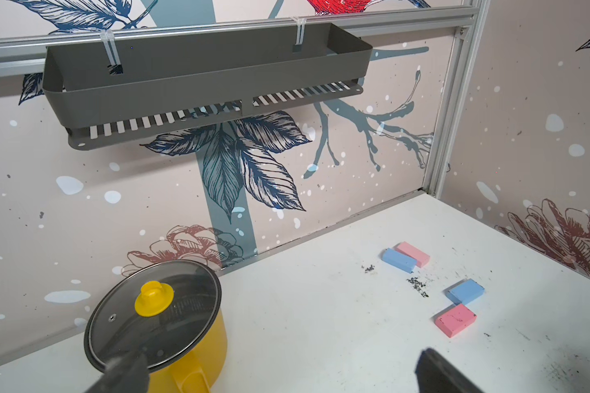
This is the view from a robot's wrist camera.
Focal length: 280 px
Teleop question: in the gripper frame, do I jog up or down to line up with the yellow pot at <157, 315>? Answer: down
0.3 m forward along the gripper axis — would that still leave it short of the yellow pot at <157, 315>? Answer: no
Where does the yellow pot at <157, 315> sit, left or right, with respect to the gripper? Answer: left
